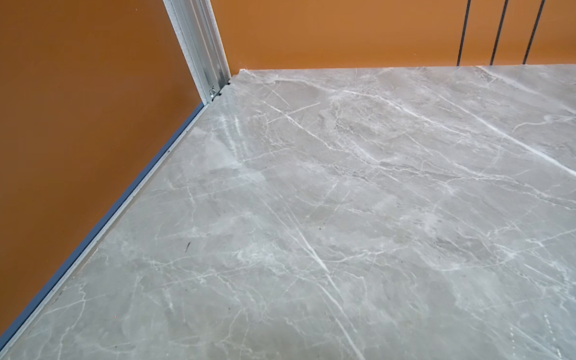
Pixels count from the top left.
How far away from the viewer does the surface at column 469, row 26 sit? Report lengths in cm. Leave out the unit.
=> 37.1
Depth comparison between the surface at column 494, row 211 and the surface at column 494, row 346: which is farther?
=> surface at column 494, row 211
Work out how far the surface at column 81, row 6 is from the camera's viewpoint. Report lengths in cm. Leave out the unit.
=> 32.8
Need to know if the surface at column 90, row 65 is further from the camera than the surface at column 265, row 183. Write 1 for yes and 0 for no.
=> 1
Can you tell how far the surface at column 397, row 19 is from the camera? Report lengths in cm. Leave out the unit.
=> 39.2
